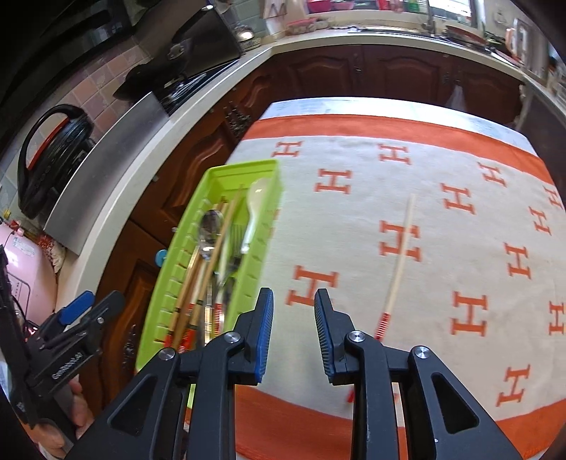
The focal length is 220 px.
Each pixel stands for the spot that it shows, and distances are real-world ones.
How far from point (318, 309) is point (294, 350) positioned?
4.66 inches

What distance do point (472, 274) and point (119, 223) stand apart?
1.643 ft

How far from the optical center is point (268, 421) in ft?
0.527

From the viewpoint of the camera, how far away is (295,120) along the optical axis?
0.389 m

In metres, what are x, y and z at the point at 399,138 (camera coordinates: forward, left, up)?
(0.296, -0.176, 0.171)

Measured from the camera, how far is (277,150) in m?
0.349

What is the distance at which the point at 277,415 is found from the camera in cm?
16.3

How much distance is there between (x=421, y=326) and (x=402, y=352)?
0.442 feet

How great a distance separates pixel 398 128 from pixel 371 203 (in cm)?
18.4

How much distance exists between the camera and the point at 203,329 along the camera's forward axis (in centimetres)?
21.6

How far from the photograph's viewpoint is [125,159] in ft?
0.994

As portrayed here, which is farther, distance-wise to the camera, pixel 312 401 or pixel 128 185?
pixel 128 185

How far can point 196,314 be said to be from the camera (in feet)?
0.728

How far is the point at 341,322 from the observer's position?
0.293 feet

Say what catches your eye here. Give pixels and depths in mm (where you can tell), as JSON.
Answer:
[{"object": "green tray", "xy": [247, 167], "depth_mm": 284}, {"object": "white ceramic spoon", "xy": [256, 208]}, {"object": "cloth-covered table", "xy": [353, 124], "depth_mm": 339}]

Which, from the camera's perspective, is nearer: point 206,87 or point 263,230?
point 263,230

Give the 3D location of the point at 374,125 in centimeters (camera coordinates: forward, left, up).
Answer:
(32.5, -14.5, 20.7)
